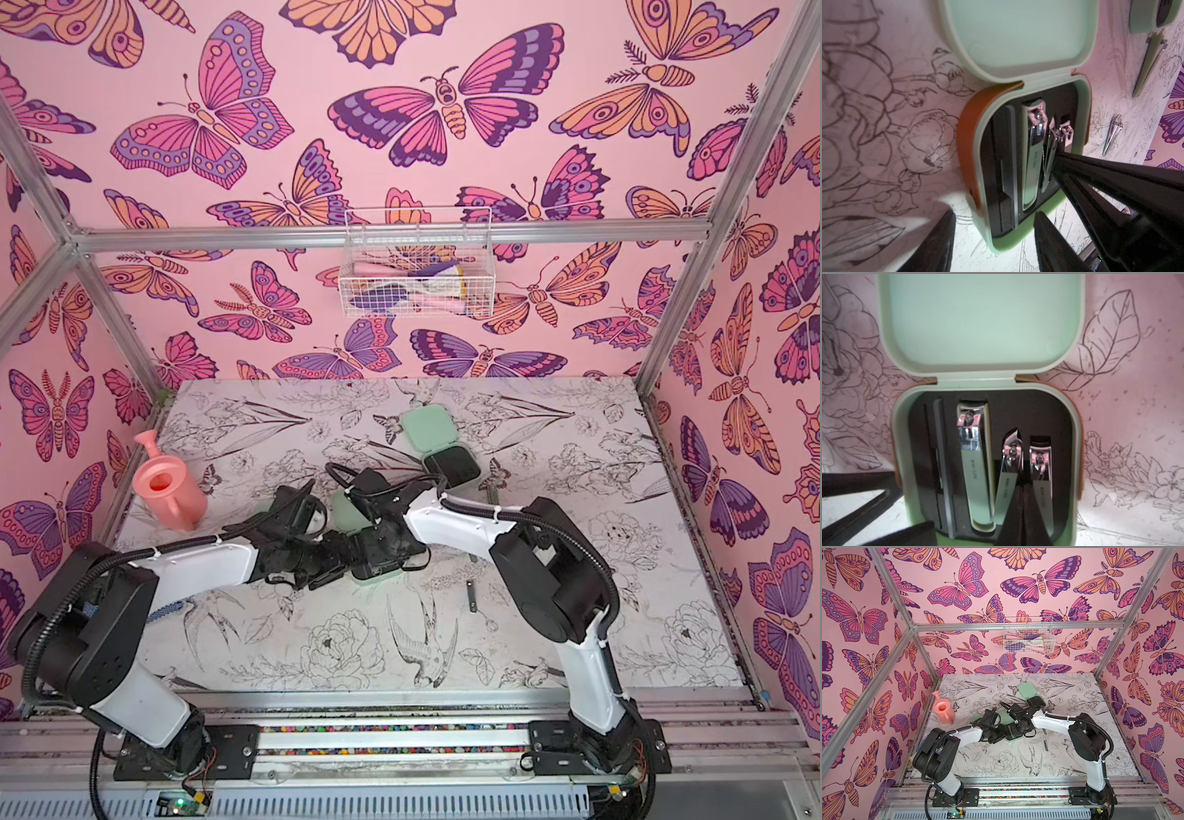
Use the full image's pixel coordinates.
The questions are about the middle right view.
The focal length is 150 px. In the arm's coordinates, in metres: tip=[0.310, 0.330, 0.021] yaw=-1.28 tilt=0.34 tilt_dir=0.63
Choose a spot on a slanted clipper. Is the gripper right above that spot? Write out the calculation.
Slanted clipper: pixel (1011, 457)
Where the gripper would land: (1025, 481)
Offset right in the image: about -0.007 m
Offset up in the image: about 0.023 m
Image right, in the arm's axes = (cos(yaw), sin(yaw)) = (cos(-1.28), sin(-1.28)) = (0.287, -0.958)
Image up, in the arm's axes = (-sin(yaw), cos(yaw)) = (0.958, 0.287)
Move = offset right * image right + offset up * image up = -0.007 * (0.287, -0.958) + 0.023 * (0.958, 0.287) = (0.020, 0.013) m
Goal = tip + move = (0.310, 0.330) + (0.020, 0.013) = (0.330, 0.343) m
Length of the move = sqrt(0.020^2 + 0.013^2) = 0.024 m
Lined up (within 0.02 m)? 0.024 >= 0.02, so no
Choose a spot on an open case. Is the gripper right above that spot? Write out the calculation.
Open case: pixel (899, 439)
Where the gripper would land: (1025, 481)
Offset right in the image: about -0.074 m
Offset up in the image: about 0.033 m
Image right, in the arm's axes = (cos(yaw), sin(yaw)) = (cos(-1.28), sin(-1.28)) = (0.287, -0.958)
Image up, in the arm's axes = (-sin(yaw), cos(yaw)) = (0.958, 0.287)
Move = offset right * image right + offset up * image up = -0.074 * (0.287, -0.958) + 0.033 * (0.958, 0.287) = (0.010, 0.080) m
Goal = tip + move = (0.310, 0.330) + (0.010, 0.080) = (0.320, 0.410) m
Length of the move = sqrt(0.010^2 + 0.080^2) = 0.081 m
Lined up (within 0.02 m)? 0.081 >= 0.02, so no
